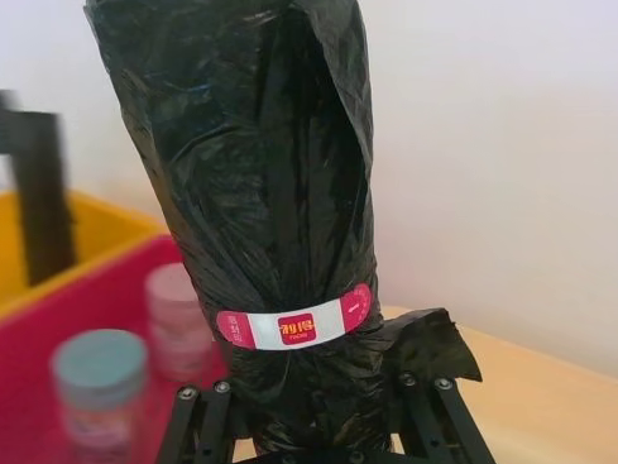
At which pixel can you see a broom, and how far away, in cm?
Not in frame
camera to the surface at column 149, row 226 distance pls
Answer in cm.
45.3
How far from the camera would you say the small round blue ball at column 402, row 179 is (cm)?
Not in view
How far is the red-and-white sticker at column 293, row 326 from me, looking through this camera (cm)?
10.7
